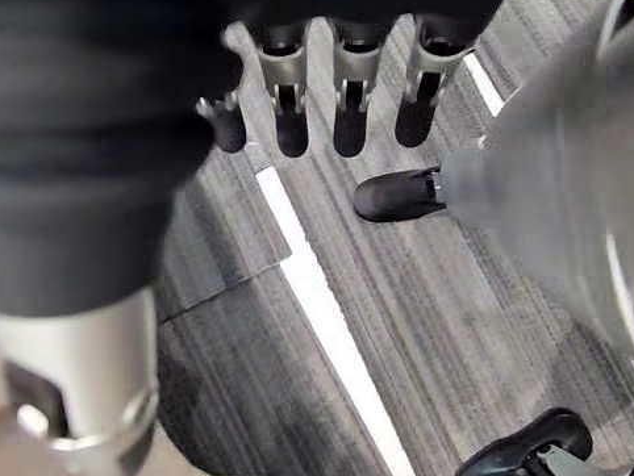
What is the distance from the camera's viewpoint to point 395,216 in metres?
0.565

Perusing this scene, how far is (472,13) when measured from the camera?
0.085 meters

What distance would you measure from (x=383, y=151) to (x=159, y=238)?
0.546 meters

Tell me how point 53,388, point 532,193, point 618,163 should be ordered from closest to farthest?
point 53,388
point 618,163
point 532,193

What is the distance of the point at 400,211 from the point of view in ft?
1.825

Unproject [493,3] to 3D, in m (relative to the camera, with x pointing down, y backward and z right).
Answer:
(-0.048, -0.082, 0.036)

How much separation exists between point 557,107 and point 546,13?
21.92 inches

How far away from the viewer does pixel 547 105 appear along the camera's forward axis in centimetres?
14.4

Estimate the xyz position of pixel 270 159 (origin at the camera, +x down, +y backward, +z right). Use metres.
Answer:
(-0.115, -0.611, -0.068)

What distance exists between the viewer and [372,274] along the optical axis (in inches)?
22.96

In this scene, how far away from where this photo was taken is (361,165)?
1.939ft

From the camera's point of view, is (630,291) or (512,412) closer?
(630,291)

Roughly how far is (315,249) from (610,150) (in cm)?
50.1

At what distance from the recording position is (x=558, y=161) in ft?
0.451

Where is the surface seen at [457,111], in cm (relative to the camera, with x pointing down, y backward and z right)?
(-18.0, -56.9, 19.8)

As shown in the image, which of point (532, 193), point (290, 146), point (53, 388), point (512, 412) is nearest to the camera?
point (53, 388)

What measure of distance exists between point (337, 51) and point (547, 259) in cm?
11.5

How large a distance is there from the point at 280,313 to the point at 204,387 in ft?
0.514

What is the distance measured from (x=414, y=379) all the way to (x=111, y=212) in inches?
22.75

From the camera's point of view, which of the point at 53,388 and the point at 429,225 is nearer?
the point at 53,388

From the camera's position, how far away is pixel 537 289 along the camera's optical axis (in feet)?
1.804

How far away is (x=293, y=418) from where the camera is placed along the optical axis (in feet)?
1.958
